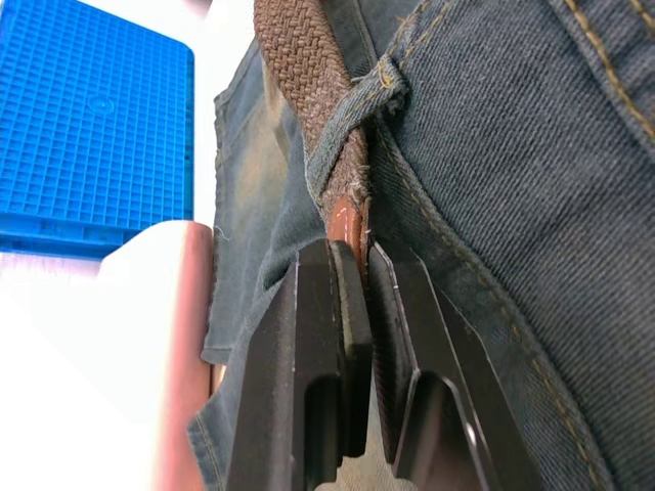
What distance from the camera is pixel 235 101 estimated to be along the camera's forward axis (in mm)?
401

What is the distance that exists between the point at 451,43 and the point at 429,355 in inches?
2.65

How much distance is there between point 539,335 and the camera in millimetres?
79

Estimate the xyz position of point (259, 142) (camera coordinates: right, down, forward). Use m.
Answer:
(-0.057, -0.085, 0.335)

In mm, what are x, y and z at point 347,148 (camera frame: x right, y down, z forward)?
(5, -23, 97)

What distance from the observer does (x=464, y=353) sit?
62 mm

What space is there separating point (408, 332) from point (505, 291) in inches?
1.33

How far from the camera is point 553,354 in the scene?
0.077 m

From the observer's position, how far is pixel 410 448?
0.212 feet

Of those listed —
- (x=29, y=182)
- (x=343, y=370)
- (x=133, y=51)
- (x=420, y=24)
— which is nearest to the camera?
(x=343, y=370)

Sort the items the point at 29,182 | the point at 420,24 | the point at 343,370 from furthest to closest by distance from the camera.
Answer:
the point at 29,182
the point at 420,24
the point at 343,370

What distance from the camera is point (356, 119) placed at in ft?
0.317

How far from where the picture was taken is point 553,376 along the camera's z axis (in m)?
0.077

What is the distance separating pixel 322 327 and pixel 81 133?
49.7 cm

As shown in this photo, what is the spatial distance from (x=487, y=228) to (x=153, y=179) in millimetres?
462

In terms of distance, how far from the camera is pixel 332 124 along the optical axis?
0.344 ft

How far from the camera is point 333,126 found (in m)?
0.104

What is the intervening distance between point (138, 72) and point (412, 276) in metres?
0.585

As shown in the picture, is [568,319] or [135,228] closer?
[568,319]

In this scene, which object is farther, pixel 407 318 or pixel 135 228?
pixel 135 228

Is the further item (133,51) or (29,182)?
(133,51)

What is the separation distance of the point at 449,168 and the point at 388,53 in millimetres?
34

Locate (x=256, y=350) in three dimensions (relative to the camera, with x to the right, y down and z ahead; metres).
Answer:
(-0.011, 0.017, 0.064)
